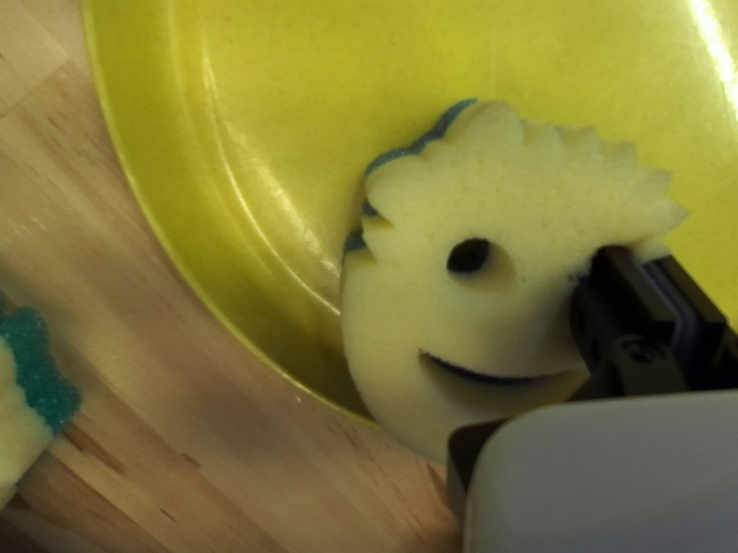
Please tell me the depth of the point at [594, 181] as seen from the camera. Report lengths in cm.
13.5
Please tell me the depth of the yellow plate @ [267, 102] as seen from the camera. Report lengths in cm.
16.3
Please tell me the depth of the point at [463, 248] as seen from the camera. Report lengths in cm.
16.0
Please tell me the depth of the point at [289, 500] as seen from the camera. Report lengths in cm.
21.4
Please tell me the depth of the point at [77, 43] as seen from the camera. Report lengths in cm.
16.2
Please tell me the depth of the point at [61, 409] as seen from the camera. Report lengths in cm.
18.7
